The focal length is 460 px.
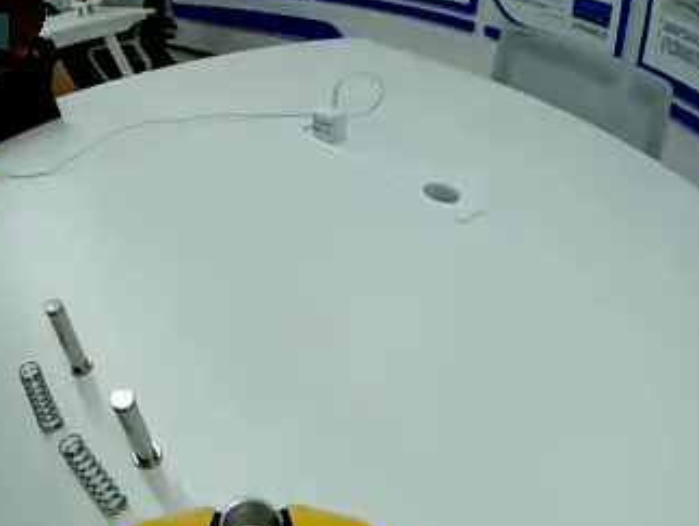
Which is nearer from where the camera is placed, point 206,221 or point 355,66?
point 206,221

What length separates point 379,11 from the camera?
7.819ft

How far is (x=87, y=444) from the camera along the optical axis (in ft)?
0.700

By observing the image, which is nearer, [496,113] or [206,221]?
[206,221]

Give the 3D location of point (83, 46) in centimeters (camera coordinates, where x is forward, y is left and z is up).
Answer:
(186.9, 130.2, 116.6)

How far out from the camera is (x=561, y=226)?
464 millimetres

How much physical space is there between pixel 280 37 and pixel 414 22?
1250mm

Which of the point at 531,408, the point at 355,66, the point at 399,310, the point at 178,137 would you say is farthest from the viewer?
the point at 355,66

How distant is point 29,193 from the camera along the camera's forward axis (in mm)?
421

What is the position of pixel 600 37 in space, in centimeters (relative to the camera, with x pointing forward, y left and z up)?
(159.7, -114.5, 97.4)

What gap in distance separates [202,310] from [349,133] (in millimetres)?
360

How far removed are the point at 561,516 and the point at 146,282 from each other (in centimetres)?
33.3

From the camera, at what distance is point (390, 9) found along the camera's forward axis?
232.8 cm

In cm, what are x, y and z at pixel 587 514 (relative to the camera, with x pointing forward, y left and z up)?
(21.6, -15.2, -14.2)

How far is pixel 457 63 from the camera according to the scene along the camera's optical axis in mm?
2220

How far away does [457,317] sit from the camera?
334mm

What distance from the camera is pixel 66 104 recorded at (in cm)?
66.3

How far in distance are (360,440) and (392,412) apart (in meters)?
0.029

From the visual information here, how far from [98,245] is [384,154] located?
343 millimetres

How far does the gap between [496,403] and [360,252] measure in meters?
0.170

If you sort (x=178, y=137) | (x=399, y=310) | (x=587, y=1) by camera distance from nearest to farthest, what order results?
(x=399, y=310) < (x=178, y=137) < (x=587, y=1)

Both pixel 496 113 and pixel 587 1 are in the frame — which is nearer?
pixel 496 113

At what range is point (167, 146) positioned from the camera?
20.53 inches
